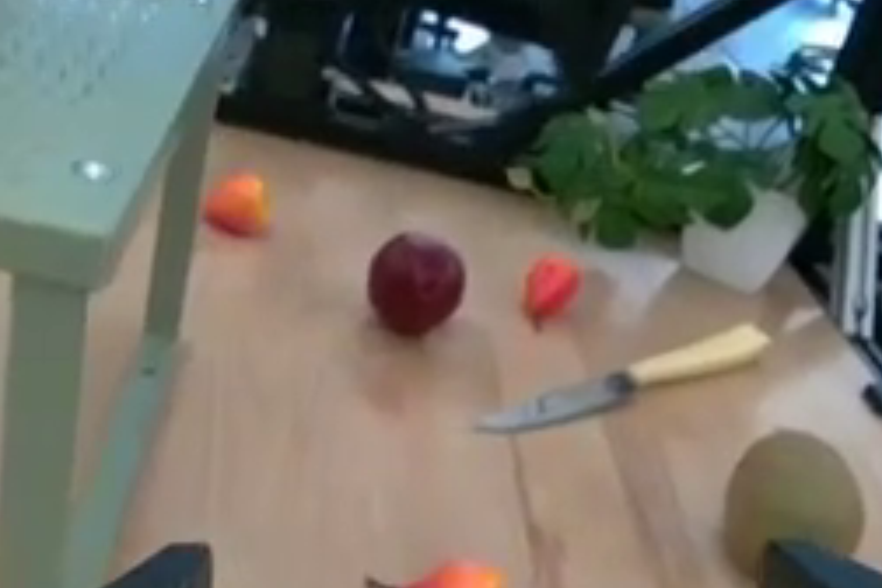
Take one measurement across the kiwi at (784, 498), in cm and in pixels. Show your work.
Real span ≈ 4.9 cm
Edge pixels: (725, 512), (855, 483)
Apparent span = √((855 − 725)² + (512 − 483)²) = 133 px
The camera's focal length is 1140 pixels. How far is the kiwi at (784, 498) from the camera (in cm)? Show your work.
Distance from the camera = focal length × real span ÷ apparent span = 1140 × 4.9 ÷ 133 = 42.0 cm
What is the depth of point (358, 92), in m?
0.765
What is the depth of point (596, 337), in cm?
59.2
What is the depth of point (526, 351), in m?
0.557
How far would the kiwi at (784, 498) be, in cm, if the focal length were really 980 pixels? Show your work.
Distance from the camera = focal length × real span ÷ apparent span = 980 × 4.9 ÷ 133 = 36.1 cm
